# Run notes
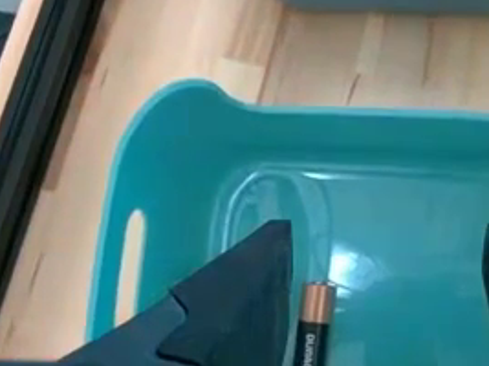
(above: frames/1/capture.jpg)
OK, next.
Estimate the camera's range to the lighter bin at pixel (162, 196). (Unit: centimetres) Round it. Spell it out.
twenty-five centimetres
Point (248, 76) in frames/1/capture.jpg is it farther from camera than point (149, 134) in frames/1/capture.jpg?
yes
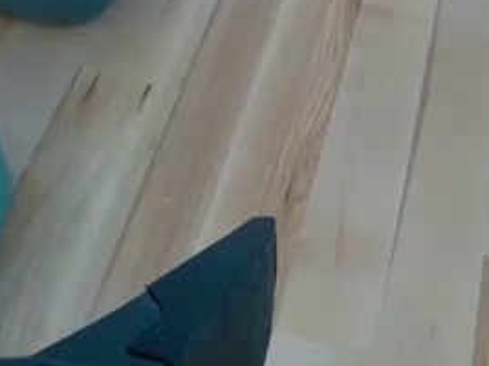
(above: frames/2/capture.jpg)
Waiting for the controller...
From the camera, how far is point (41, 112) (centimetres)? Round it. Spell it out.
thirty-one centimetres
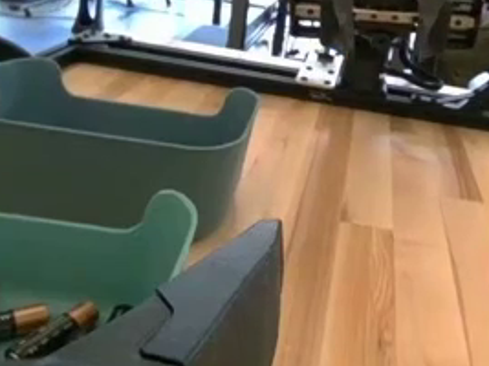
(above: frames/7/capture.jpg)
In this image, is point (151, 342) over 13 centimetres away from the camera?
no
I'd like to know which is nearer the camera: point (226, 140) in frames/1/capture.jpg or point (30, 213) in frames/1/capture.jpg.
point (226, 140) in frames/1/capture.jpg
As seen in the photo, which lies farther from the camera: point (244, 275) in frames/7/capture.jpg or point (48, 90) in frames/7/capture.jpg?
point (48, 90) in frames/7/capture.jpg
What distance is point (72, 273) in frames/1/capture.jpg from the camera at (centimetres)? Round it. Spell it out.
thirty centimetres
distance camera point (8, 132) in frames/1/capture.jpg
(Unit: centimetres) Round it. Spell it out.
thirty-one centimetres
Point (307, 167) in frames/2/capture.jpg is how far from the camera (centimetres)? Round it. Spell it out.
twenty-nine centimetres
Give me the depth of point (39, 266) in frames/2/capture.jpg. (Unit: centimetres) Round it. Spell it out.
twenty-eight centimetres
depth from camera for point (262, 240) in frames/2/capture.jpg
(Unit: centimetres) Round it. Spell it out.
ten centimetres
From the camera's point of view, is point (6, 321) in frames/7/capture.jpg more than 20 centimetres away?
yes
